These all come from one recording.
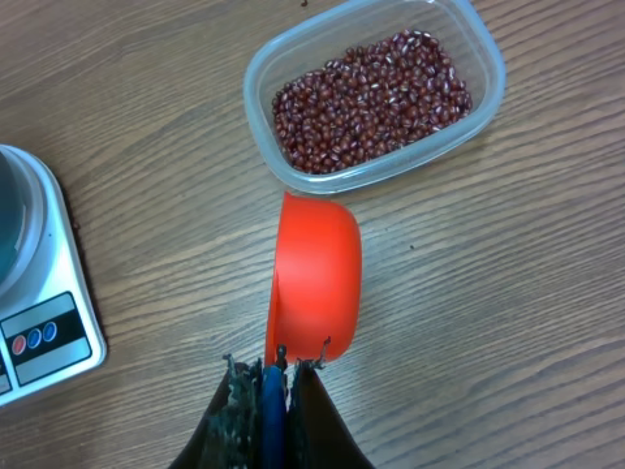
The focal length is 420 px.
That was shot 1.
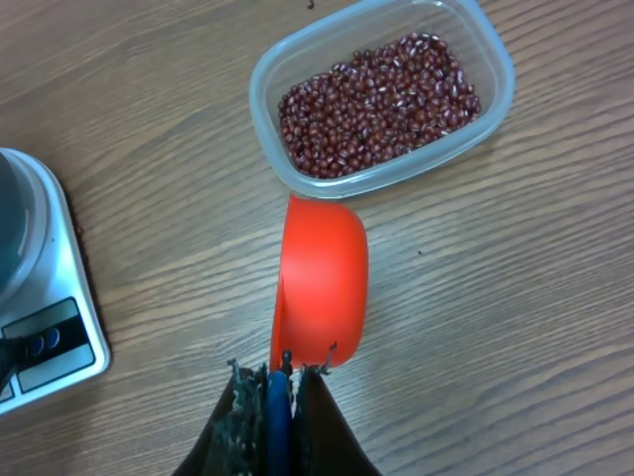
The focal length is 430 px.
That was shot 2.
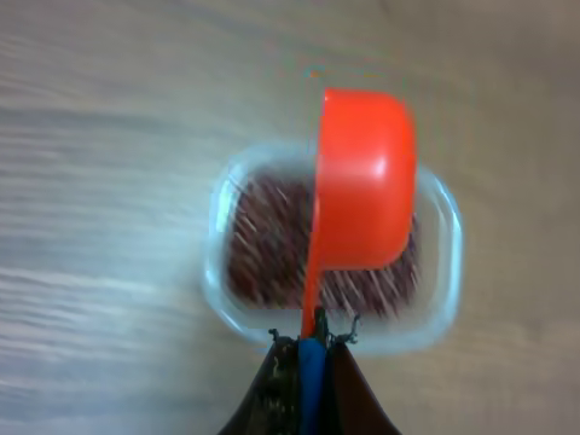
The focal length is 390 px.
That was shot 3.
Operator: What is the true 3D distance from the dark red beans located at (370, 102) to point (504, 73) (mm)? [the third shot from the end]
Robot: 85 mm.
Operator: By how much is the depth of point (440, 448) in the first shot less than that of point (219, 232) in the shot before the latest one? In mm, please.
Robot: 49 mm.
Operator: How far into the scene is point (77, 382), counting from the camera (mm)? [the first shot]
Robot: 328 mm.
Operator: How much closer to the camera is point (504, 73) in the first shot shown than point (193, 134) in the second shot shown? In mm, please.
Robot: 100 mm.
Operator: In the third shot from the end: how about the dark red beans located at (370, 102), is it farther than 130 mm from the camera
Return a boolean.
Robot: True
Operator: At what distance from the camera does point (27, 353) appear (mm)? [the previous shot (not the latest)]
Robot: 320 mm.
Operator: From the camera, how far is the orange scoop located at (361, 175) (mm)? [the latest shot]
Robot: 102 mm.
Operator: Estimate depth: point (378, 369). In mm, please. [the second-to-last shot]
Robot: 308 mm.
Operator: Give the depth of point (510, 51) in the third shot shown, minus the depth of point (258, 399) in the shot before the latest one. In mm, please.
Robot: 278 mm.
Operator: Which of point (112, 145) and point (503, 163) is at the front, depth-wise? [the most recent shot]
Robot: Point (112, 145).
